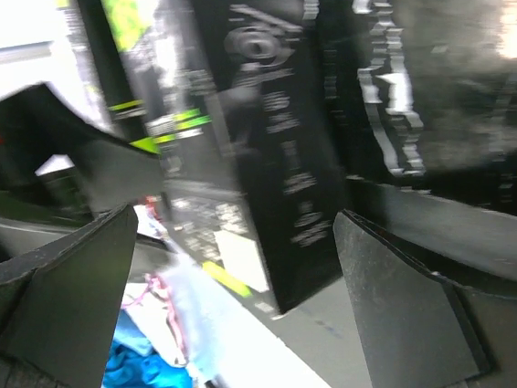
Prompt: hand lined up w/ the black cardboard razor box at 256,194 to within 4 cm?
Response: yes

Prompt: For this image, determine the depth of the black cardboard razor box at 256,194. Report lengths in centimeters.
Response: 14.1

